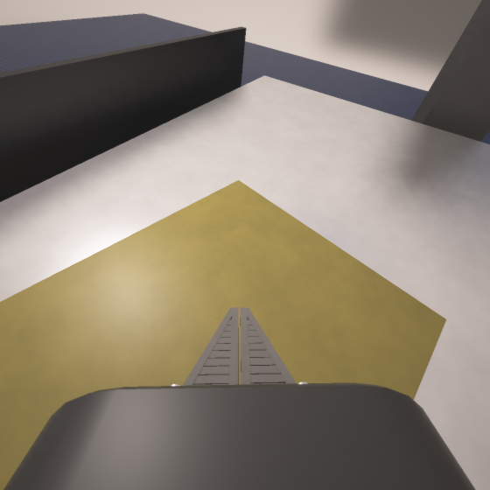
In the left-right direction, the spot at pixel (127, 179) is displaced from the claw by 20 centimeters to the left.
As shown by the wrist cam, the gripper reaches the spot at pixel (187, 343) in aim by moving down.
According to the wrist camera, the spot at pixel (436, 376) sits relative to the claw's center line at 18 centimeters down.
To reach the spot at pixel (187, 343), the hand has to go left.
The gripper's remaining advance to be level with the spot at pixel (436, 376) is 10 centimeters.
Only counting the approach direction, the spot at pixel (187, 343) is forward of the fingertip plane by 12 centimeters.
The gripper's remaining advance to be level with the spot at pixel (127, 179) is 38 centimeters.
